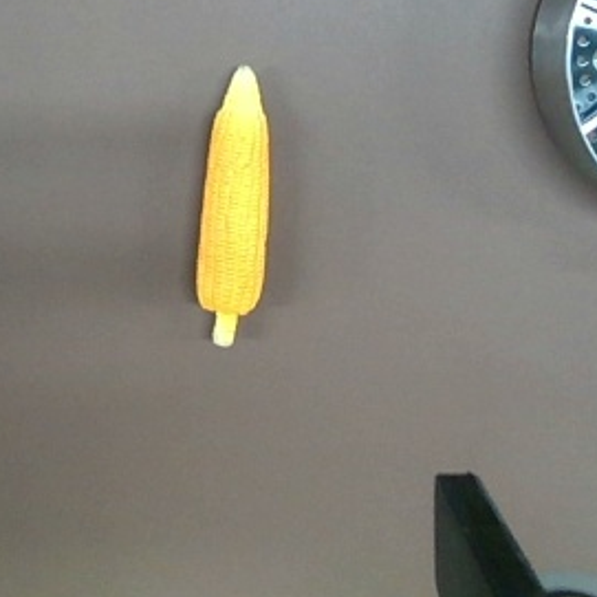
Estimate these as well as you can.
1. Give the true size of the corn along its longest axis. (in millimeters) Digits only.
210
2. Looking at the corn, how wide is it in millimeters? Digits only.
46
